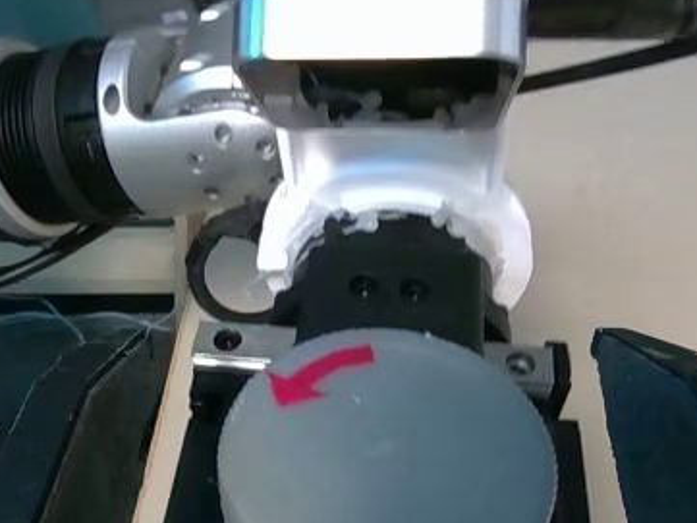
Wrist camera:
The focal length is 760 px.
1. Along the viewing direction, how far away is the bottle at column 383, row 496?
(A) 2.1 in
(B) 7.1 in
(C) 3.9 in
C
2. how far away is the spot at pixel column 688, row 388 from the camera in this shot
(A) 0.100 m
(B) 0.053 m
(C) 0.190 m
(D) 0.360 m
A
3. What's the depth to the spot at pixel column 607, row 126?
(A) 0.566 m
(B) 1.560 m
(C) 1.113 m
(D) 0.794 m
A
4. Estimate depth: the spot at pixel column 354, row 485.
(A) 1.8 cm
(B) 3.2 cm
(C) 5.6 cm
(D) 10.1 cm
D
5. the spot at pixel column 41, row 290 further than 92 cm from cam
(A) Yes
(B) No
A
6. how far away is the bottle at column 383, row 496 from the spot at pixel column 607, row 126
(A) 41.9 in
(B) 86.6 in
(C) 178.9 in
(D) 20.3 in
D
